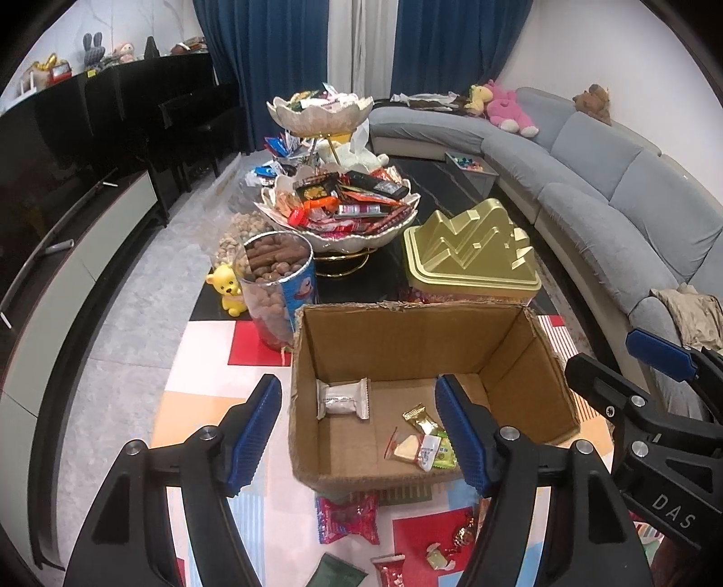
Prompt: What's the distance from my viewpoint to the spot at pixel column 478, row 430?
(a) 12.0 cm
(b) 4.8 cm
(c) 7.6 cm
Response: (c)

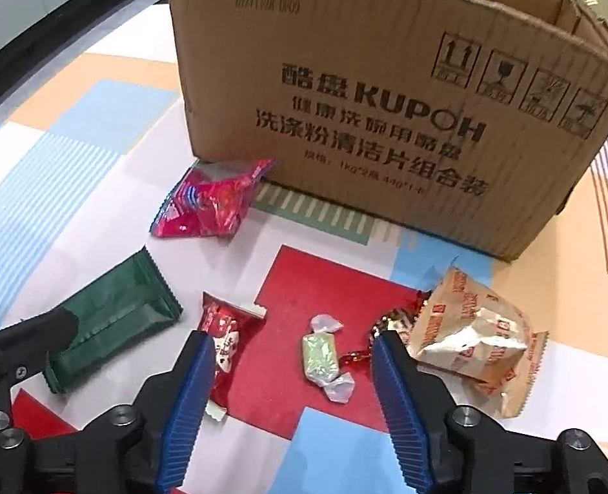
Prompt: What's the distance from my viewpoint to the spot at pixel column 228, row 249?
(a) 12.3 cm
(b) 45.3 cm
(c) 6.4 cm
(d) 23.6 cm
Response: (d)

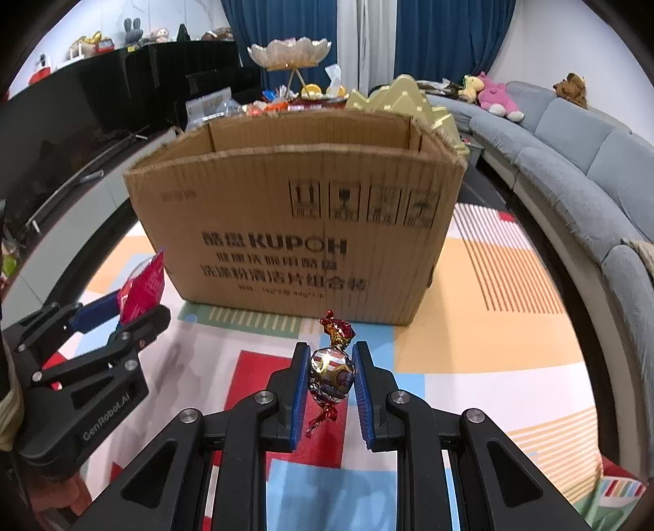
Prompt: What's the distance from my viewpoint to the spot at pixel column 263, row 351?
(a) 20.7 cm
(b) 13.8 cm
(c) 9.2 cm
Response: (a)

